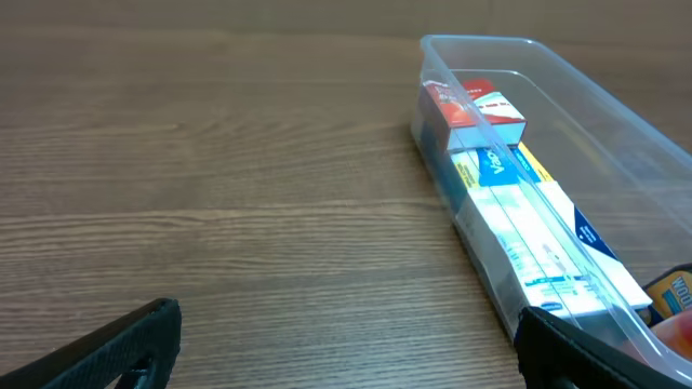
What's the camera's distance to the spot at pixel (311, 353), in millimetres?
216 millimetres.
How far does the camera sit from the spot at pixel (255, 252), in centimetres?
26.4 centimetres.
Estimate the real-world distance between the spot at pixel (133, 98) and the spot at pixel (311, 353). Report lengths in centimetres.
34.5 centimetres.
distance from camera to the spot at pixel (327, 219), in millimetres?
293 millimetres.
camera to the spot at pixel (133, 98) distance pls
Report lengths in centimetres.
38.8 centimetres.
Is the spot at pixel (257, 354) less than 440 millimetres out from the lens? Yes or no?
Yes.
